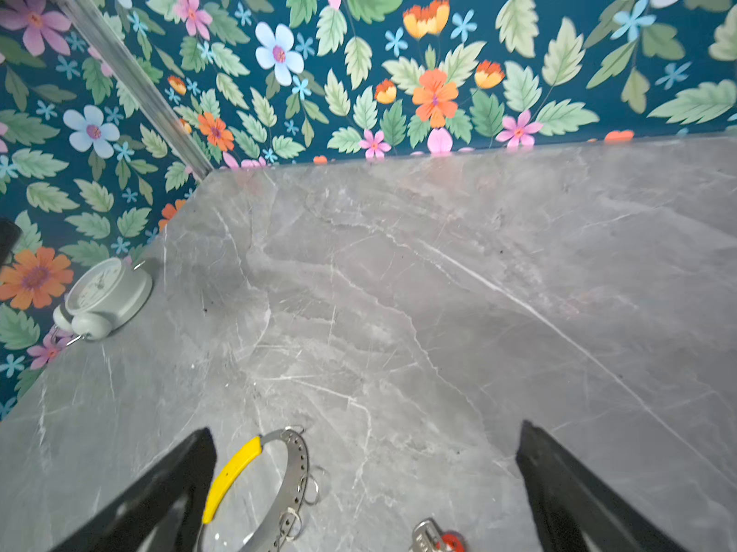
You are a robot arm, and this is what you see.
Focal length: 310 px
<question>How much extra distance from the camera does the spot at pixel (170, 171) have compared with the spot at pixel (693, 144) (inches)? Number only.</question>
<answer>14.1</answer>
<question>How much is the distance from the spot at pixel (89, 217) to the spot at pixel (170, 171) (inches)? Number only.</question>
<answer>7.9</answer>
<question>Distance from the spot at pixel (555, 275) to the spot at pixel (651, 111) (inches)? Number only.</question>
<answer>11.0</answer>
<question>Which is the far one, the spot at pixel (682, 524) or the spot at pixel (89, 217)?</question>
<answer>spot at pixel (89, 217)</answer>
